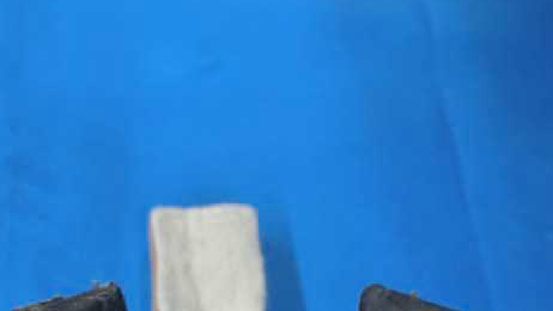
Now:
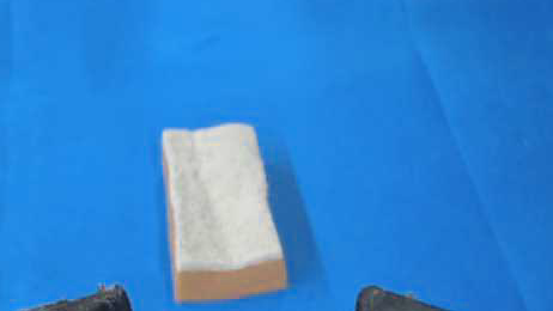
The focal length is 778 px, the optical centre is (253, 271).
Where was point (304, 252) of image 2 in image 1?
out of view
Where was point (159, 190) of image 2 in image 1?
[146, 269]
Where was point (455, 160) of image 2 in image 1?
[470, 253]
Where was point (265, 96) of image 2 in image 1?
[269, 150]
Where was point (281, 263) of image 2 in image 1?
out of view
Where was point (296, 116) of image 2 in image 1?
[302, 180]
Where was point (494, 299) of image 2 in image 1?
out of view
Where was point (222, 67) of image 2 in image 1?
[223, 106]
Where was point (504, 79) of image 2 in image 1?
[532, 149]
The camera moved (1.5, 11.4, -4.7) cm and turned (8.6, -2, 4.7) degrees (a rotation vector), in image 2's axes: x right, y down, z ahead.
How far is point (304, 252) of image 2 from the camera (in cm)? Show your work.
Same point in image 1: out of view, so can't triangulate
Estimated depth ≈ 43.4 cm
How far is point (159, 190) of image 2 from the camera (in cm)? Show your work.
Same point in image 1: (146, 269)
Lens distortion: small
Without the rotation = (146, 269) rotated by (-8.6, 2, -4.7) degrees = (177, 394)
Disparity in y = 394 - 190 = 204 px
Pixels from centre = 394 - 271 = 123 px
Depth = (focal length × move down - pixels from centre × move ahead) / disparity = (778 × 11.4 - 123 × (-4.7)) / 204 = (8869.2 - (-578.1)) / 204 = 9447.3 / 204 = 46.3 cm
